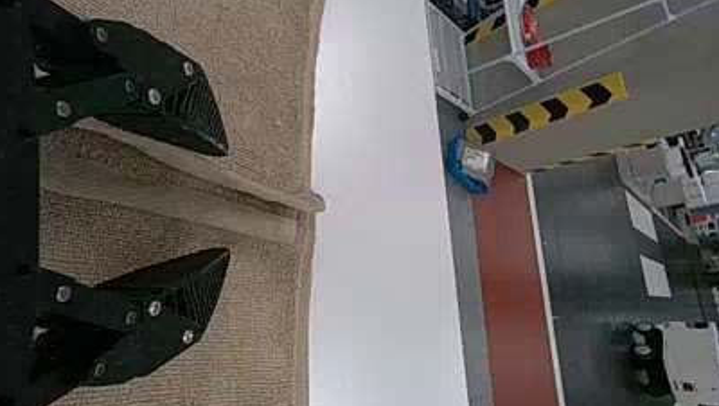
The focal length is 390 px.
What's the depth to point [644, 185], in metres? 6.47 metres
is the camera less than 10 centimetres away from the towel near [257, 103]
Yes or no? no
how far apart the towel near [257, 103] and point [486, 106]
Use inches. 83 inches
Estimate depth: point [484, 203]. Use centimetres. 226 centimetres
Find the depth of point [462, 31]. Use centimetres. 238 centimetres
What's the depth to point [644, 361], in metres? 4.04 metres
